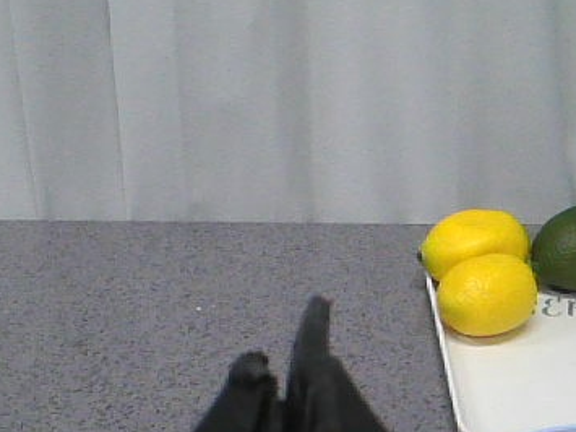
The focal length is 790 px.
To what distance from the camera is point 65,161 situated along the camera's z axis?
0.773 m

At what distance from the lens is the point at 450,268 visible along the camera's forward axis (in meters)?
0.600

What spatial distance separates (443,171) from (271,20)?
0.702ft

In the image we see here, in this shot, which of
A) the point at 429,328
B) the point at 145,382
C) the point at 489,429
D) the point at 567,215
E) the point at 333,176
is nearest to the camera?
the point at 489,429

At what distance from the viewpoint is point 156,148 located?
0.763 m

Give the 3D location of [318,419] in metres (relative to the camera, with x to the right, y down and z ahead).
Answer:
(0.004, 0.024, 0.095)

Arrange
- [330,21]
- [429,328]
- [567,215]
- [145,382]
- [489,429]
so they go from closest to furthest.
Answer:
[489,429] < [145,382] < [429,328] < [567,215] < [330,21]

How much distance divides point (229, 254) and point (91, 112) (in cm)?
18.9

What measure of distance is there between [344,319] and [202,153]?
24.9cm

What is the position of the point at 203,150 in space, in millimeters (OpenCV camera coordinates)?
(-81, -63, 762)

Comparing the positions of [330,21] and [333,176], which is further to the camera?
[333,176]

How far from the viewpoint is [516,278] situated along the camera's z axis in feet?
1.813

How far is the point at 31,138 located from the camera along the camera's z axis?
2.514ft

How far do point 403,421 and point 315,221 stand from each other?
33.0cm

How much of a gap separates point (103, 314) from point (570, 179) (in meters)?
0.446

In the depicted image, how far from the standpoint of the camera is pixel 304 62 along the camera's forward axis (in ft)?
2.381

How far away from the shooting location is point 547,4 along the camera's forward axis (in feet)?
2.277

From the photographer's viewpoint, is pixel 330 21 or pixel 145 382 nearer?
pixel 145 382

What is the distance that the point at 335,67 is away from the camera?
28.59 inches

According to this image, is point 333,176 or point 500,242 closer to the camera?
point 500,242

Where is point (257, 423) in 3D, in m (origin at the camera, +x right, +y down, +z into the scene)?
(-0.004, 0.025, 0.097)

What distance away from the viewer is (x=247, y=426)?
0.308 feet

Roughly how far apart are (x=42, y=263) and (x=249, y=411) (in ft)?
2.104
